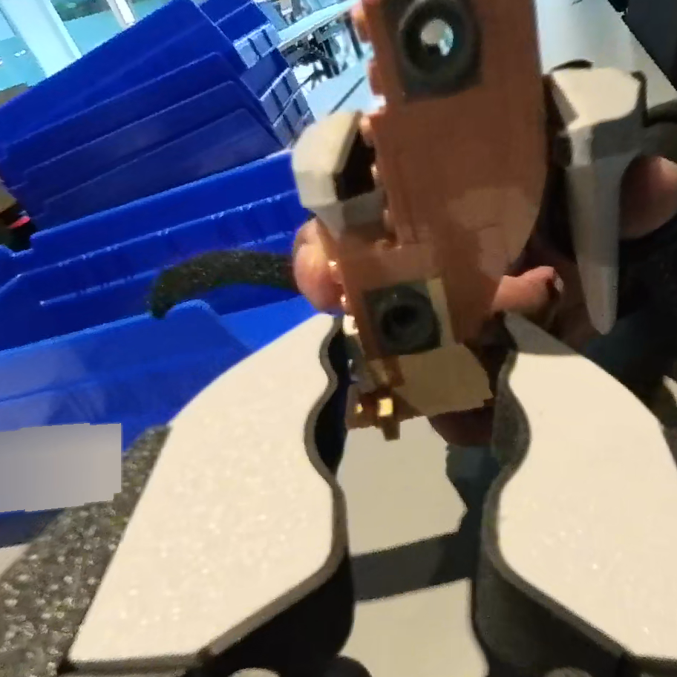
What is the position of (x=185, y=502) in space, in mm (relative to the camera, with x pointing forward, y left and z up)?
(82, 19, -22)

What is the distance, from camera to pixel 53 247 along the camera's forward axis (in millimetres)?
497

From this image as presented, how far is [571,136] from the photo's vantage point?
0.09m

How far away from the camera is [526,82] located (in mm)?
97

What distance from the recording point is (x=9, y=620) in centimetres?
6.9

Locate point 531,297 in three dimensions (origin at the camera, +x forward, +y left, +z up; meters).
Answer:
(0.167, -0.057, 0.012)

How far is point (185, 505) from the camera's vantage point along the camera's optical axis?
0.08 m

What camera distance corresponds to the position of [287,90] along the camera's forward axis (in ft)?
2.36

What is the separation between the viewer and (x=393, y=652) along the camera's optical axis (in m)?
0.20

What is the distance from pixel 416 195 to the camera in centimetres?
10.6

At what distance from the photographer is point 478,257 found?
11.1 cm
